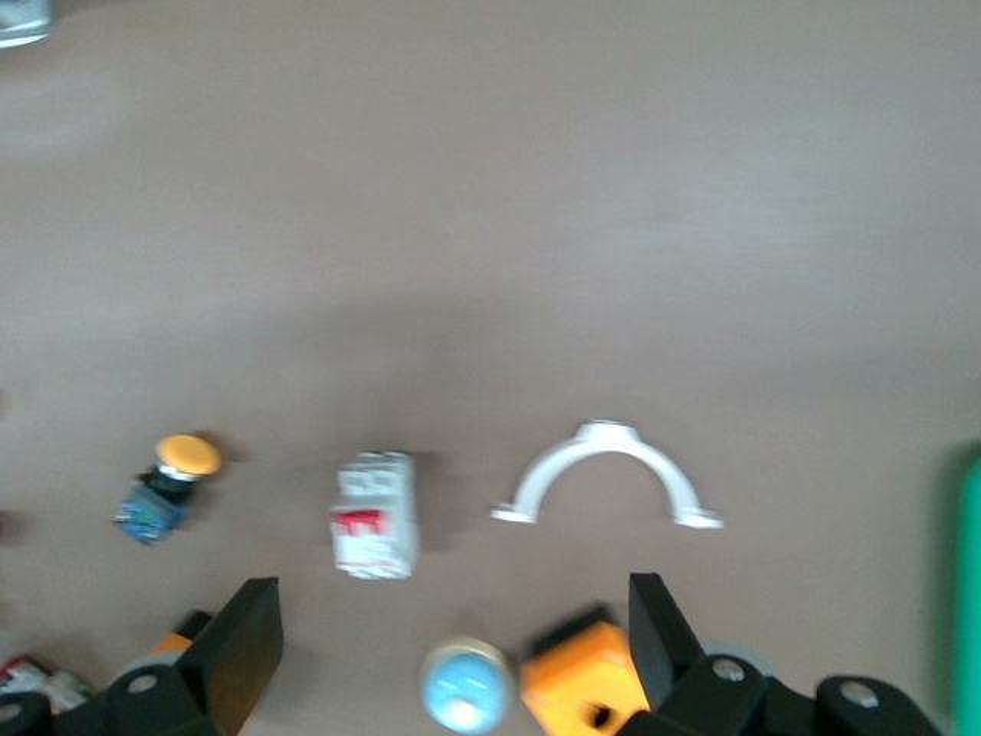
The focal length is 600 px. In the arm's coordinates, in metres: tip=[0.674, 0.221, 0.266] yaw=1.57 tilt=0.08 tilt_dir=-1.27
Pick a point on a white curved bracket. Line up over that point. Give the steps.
White curved bracket: pixel (601, 436)
Going straight down, the gripper lands at: (503, 401)
Gap right in the picture: about 0.070 m
Gap up in the picture: about -0.023 m
Picture right, in the arm's axes = (cos(yaw), sin(yaw)) = (cos(1.57), sin(1.57)) = (0.001, 1.000)
Picture up, in the arm's axes = (-sin(yaw), cos(yaw)) = (-1.000, 0.001)
Move = gap right * picture right + gap up * picture up = 0.070 * (0.001, 1.000) + (-0.023) * (-1.000, 0.001) = (0.023, 0.070) m
Target = tip + move = (0.674, 0.221) + (0.023, 0.070) = (0.697, 0.291) m
Distance to move = sqrt(0.023^2 + 0.070^2) = 0.074 m
Already lined up (within 0.02 m)? 0.074 >= 0.02, so no
